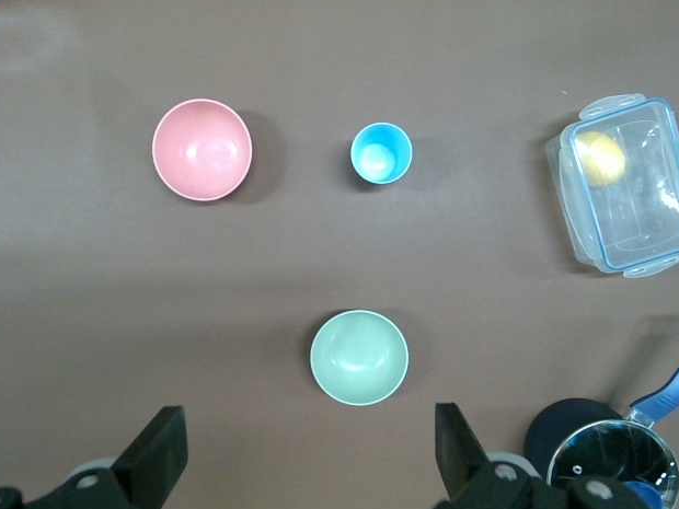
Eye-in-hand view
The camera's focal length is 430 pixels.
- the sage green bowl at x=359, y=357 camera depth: 626 mm
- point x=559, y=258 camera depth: 614 mm
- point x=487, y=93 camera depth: 600 mm
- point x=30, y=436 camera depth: 654 mm
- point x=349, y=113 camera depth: 608 mm
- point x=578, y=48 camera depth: 592 mm
